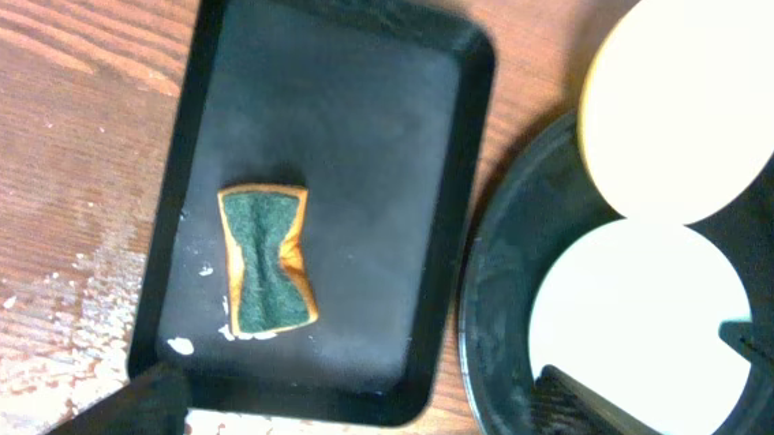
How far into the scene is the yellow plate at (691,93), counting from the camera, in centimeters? ~33.1 centimeters
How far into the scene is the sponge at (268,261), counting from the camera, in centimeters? ~27.6 centimeters
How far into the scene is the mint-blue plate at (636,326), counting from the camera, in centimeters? ~36.9 centimeters
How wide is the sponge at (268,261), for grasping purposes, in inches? ~1.9 inches
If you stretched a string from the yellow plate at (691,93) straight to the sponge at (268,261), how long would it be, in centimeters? ~33.5 centimeters
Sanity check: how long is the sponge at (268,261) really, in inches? ~3.7 inches
